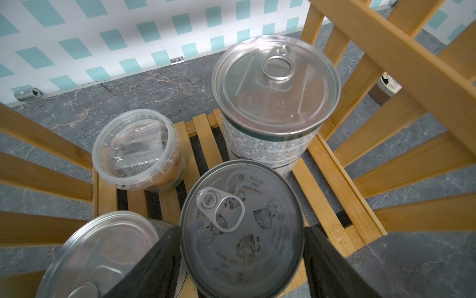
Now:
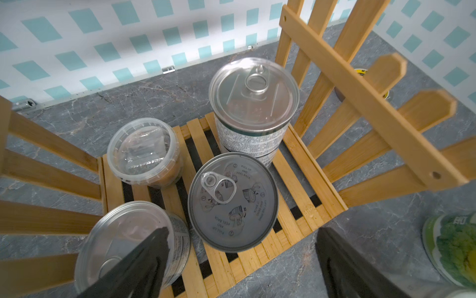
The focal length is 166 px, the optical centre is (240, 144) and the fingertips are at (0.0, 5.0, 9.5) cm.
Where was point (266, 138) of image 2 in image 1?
[290, 144]
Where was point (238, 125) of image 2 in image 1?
[250, 125]
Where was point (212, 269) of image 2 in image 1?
out of view
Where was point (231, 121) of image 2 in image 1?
[242, 118]
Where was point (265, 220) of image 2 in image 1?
[287, 254]
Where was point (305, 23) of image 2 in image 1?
out of view
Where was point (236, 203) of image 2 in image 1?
[245, 231]
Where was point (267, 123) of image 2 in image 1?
[292, 123]
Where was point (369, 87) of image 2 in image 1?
[449, 71]
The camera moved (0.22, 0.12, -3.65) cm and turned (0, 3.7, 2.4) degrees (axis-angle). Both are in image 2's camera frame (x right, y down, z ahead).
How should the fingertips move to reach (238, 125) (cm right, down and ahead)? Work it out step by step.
Same point in image 1: (250, 125)
Lens distortion: small
With the camera's turn undone = (250, 125) rotated by (0, -3.7, -2.4) degrees = (238, 125)
Disparity in x = 238 - 238 = 0 px, too small to triangulate
Depth by eye ~ 12.7 cm
Right of the camera ~ -0.2 cm
Down from the camera ~ -1.3 cm
From the fingertips = (right, down, depth) - fingertips = (-0.2, -1.3, 12.7) - (0.0, 5.0, 9.5) = (-0.2, -6.3, 3.2) cm
Would the fingertips close on that exact spot? no
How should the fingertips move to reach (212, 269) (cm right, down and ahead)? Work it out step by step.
Same point in image 1: out of view, so can't triangulate
Depth by eye ~ 18.3 cm
Right of the camera ~ -3.1 cm
Down from the camera ~ 12.9 cm
From the fingertips = (right, down, depth) - fingertips = (-3.1, 12.9, 18.3) - (0.0, 5.0, 9.5) = (-3.1, 7.9, 8.8) cm
Would the fingertips close on that exact spot? no
